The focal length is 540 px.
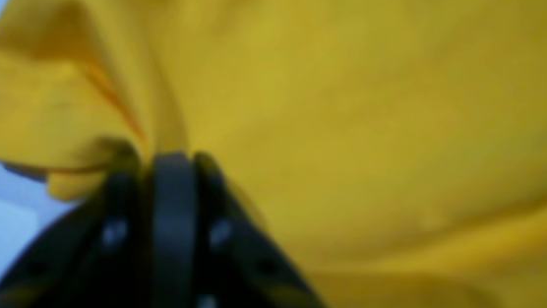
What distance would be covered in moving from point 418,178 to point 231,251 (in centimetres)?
6.2

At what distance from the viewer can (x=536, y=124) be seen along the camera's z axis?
0.147 meters

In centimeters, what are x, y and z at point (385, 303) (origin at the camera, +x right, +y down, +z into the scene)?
(2.6, 3.6, 13.3)

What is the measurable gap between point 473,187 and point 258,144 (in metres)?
0.051

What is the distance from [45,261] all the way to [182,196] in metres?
0.028

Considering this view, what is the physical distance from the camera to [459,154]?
140mm

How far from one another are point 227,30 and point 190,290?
0.068 meters

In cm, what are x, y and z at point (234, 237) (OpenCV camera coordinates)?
(-0.7, 1.5, 9.2)

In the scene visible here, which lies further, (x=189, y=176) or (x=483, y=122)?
(x=483, y=122)

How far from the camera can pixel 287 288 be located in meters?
0.082

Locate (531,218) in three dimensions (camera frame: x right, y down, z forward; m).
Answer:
(0.061, 0.017, 0.145)

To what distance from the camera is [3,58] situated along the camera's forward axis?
11.8 centimetres

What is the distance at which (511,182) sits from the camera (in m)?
0.140

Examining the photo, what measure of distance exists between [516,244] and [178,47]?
0.310 feet

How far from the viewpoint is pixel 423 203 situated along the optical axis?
0.134m

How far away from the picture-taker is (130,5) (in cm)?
12.5

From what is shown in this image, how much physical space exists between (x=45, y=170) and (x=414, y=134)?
8.9 cm

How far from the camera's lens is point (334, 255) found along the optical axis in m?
0.132

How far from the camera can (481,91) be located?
0.481ft
